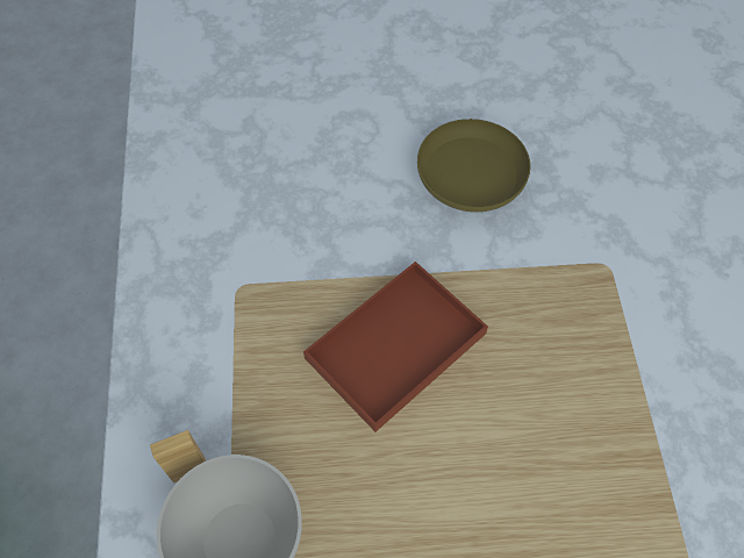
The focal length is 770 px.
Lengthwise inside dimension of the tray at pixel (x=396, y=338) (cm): 16.3 cm
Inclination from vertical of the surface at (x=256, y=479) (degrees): 25°
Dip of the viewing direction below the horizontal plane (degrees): 60°
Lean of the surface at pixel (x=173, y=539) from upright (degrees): 21°
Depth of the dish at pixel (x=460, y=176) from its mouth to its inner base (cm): 2.1 cm
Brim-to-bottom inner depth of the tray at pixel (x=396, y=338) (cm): 1.5 cm
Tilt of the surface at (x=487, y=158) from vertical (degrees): 90°
